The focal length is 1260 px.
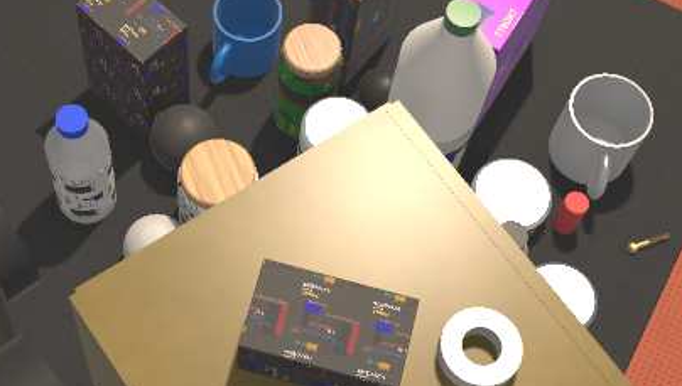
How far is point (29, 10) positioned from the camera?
55.22 inches

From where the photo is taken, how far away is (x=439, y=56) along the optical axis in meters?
1.108

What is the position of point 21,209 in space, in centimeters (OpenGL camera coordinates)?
(-33.4, -1.8, -129.8)

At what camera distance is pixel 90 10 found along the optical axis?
1.217 m

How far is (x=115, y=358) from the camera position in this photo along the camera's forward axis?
0.983 m

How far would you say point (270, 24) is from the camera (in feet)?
4.591

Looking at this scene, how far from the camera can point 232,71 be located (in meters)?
1.385

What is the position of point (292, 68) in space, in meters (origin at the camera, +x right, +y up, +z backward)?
(-0.048, 0.123, -1.242)

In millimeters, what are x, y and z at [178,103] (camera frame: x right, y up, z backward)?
(-174, 95, -1334)

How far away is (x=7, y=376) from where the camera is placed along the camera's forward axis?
0.678m

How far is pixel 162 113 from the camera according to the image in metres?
1.296

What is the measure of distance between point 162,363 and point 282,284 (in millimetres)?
117

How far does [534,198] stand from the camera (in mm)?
1322
